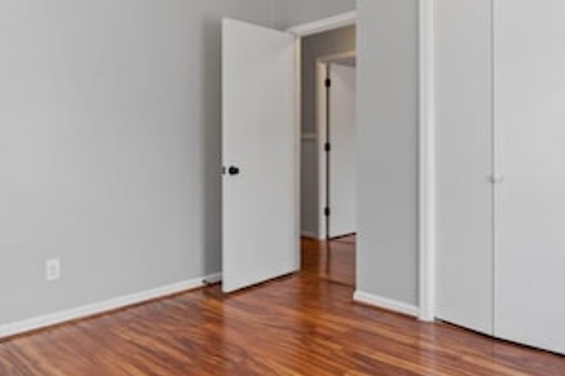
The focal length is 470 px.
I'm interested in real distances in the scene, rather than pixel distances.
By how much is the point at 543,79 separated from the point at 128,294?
294 cm

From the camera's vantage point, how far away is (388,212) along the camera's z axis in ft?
10.2

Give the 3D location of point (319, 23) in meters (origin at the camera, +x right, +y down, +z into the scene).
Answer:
(0.32, -1.39, 3.80)

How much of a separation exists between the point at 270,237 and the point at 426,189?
58.3 inches

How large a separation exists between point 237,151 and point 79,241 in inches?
48.5

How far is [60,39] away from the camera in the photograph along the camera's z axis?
2.95 meters

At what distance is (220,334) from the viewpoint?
287cm

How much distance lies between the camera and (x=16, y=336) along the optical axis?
2941 millimetres

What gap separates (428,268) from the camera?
293 centimetres

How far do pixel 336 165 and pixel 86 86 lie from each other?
10.4ft

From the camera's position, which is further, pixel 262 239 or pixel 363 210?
pixel 262 239

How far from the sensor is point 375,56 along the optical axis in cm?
307

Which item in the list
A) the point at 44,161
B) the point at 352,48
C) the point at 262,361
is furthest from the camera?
the point at 352,48

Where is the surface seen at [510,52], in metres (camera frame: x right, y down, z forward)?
(1.26, -0.76, 2.46)

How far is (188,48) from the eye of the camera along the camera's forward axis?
11.7ft

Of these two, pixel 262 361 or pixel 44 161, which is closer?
pixel 262 361

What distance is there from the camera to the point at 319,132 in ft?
17.7

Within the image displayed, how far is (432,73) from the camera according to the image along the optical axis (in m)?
2.80

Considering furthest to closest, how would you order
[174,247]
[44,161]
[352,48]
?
1. [352,48]
2. [174,247]
3. [44,161]

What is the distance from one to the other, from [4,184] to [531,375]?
299 centimetres

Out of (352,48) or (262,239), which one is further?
(352,48)

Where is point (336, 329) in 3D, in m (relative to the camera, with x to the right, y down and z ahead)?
(0.33, 0.81, 2.90)

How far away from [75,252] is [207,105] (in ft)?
4.64
